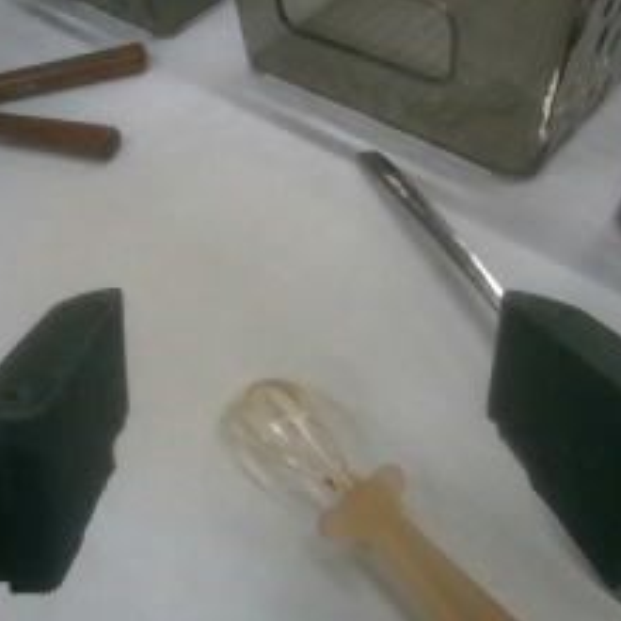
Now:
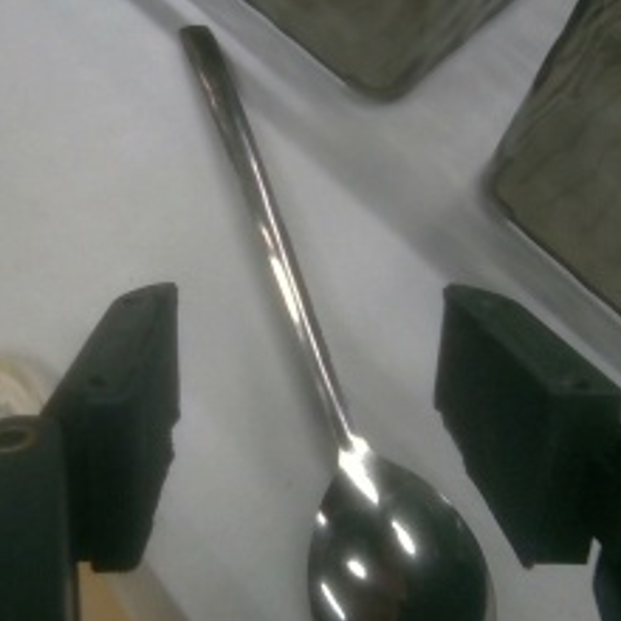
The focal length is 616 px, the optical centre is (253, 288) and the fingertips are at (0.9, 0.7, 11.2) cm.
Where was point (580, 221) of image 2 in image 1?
out of view
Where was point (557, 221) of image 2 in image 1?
out of view
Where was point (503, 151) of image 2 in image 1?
out of view
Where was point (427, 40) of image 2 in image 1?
[552, 128]
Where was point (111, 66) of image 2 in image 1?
[311, 184]
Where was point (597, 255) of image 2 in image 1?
out of view
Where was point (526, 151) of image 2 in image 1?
out of view
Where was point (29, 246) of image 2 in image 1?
[277, 308]
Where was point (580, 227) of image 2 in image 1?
out of view
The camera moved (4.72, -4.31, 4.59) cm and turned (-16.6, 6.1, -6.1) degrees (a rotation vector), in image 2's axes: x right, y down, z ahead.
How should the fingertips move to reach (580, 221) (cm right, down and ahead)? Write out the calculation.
Match in image 1: out of view, so can't triangulate
Depth by eye: about 13.7 cm
Right of the camera = (x - centre x) * depth / focal length = (580 - 253) * 13.7 / 616 = 7.3 cm
Down from the camera = (y - centre y) * depth / focal length = (221 - 288) * 13.7 / 616 = -1.5 cm
Offset = (right, down, depth) - fingertips = (7.3, -1.5, 13.7) - (0.9, 0.7, 11.2) = (6.4, -2.2, 2.5) cm
Would the fingertips close on that exact spot? no
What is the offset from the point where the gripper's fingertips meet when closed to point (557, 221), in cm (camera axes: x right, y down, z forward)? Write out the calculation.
Match in image 1: out of view, so can't triangulate
Depth by eye: about 14.3 cm
Right of the camera = (x - centre x) * depth / focal length = (557 - 253) * 14.3 / 616 = 7.1 cm
Down from the camera = (y - centre y) * depth / focal length = (221 - 288) * 14.3 / 616 = -1.6 cm
Offset = (right, down, depth) - fingertips = (7.1, -1.6, 14.3) - (0.9, 0.7, 11.2) = (6.2, -2.3, 3.1) cm
Would the fingertips close on that exact spot? no
